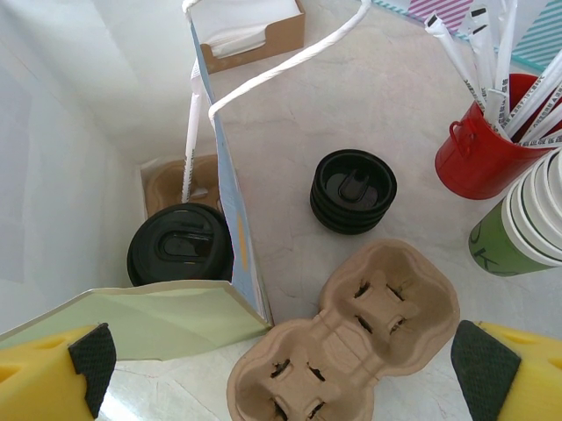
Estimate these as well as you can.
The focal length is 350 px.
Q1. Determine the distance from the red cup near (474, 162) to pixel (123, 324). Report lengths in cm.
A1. 37.1cm

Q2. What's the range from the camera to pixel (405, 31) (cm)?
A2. 54.3cm

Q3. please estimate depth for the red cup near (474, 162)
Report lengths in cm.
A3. 37.2cm

